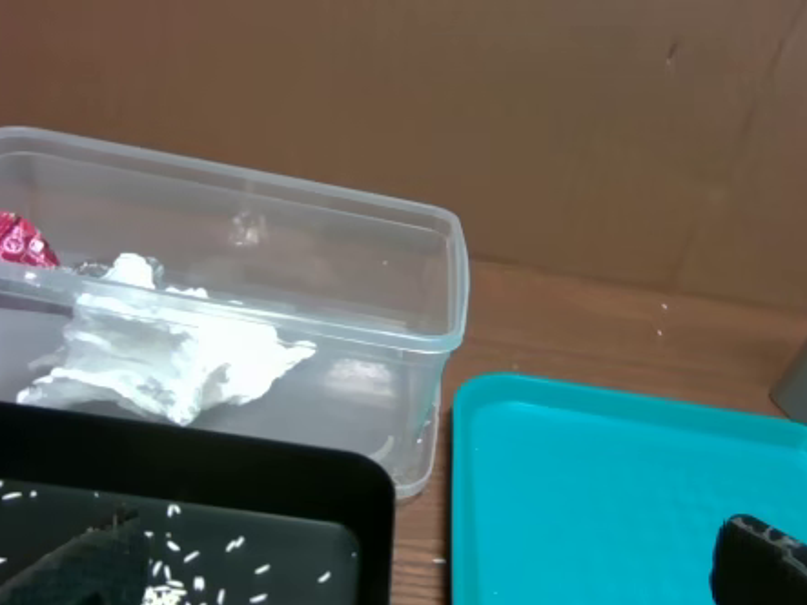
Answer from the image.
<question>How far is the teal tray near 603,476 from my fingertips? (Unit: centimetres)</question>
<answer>29.7</answer>
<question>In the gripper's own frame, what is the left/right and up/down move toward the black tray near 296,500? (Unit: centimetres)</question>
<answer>left 6.8 / down 13.2</answer>
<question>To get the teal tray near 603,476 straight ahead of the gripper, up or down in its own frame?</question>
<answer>down</answer>
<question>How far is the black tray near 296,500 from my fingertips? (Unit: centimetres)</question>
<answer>21.4</answer>
